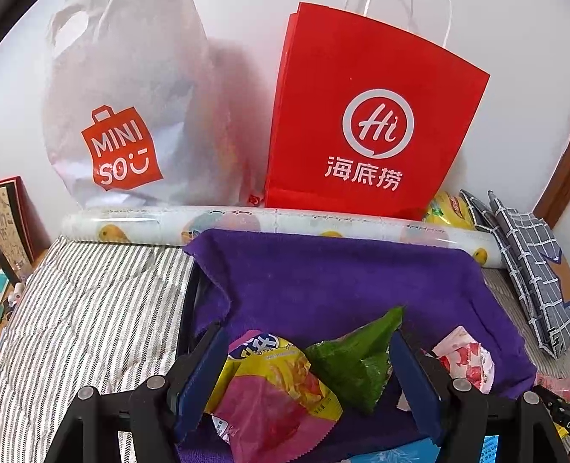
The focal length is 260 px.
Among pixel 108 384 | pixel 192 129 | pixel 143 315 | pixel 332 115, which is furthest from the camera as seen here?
pixel 332 115

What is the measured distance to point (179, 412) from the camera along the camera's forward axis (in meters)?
0.06

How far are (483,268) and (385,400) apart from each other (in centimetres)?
32.0

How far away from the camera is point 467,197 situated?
16.73 inches

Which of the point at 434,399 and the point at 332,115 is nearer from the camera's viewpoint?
the point at 434,399

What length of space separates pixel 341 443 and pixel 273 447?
70 millimetres

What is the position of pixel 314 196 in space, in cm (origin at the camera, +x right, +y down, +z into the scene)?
(3.6, -4.5, 32.6)

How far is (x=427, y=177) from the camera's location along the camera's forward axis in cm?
30.2

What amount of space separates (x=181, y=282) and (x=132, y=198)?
11.5 centimetres

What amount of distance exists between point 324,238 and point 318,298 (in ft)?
0.21

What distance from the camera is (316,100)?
10.00 inches

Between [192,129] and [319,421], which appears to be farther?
[192,129]

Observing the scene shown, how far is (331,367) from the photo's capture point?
0.17m

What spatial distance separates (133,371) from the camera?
0.17 metres

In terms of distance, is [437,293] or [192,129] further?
[437,293]

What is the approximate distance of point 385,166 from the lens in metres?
0.30

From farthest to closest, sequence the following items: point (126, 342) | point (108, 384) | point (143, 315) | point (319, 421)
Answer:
point (143, 315) → point (126, 342) → point (108, 384) → point (319, 421)

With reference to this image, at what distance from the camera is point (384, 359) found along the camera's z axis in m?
0.16

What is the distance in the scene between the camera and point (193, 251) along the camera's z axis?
232 mm

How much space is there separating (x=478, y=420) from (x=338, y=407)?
0.13m

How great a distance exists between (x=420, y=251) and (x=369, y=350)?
0.18m

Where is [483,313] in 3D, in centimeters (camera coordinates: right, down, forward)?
(23.5, 9.2, 23.6)

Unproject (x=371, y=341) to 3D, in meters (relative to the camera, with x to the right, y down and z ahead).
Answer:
(0.059, 0.075, 0.162)
